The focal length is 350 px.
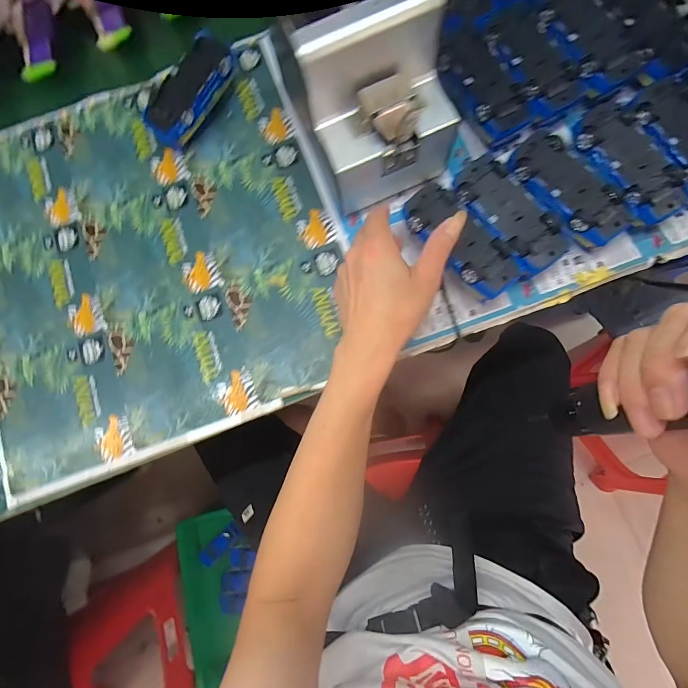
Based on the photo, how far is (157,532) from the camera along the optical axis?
3.544 feet

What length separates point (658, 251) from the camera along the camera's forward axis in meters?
0.36

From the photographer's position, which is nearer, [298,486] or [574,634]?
[298,486]

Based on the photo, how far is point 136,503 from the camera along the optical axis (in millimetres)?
1050

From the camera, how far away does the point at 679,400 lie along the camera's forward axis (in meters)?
0.16

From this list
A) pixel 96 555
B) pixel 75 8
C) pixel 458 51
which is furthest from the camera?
pixel 96 555

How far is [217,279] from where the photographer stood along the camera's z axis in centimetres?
39.5

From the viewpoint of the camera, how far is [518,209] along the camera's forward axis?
341 mm

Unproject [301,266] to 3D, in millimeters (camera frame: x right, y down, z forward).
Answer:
(-47, -87, 390)

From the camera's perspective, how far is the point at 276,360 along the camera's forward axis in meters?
0.38

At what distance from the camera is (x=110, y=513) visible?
100.3 centimetres

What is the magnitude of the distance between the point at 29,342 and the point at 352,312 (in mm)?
383

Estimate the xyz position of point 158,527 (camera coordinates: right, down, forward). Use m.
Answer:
(-0.577, 0.571, 1.086)

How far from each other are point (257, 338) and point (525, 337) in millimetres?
512

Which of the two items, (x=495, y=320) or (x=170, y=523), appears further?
(x=170, y=523)

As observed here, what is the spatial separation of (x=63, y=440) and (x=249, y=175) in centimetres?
36.4

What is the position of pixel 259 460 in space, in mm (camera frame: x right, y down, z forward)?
(-140, 194, 580)

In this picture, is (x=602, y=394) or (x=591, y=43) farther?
(x=591, y=43)

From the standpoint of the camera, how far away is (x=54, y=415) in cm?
38.5

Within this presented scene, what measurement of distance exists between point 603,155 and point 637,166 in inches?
1.34

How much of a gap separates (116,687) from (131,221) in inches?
53.43

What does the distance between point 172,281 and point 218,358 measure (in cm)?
10.8

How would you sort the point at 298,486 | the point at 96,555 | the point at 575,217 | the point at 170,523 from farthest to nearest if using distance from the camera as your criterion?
the point at 170,523, the point at 96,555, the point at 575,217, the point at 298,486
